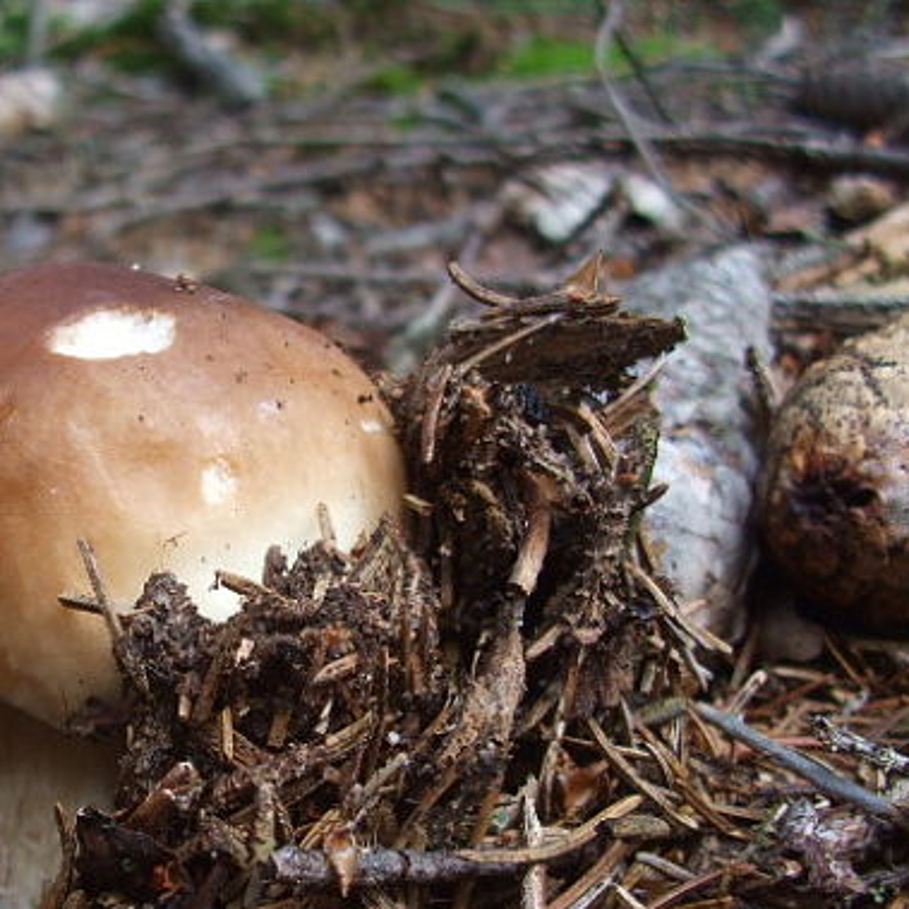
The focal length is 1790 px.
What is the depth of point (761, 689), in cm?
27.5
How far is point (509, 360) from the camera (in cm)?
26.0
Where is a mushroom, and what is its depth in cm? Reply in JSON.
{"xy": [58, 476], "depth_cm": 23.4}
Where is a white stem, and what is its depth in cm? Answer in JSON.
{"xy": [8, 802], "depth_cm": 26.1}
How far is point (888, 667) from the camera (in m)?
0.274
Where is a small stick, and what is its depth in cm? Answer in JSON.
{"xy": [440, 862], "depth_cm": 22.7}
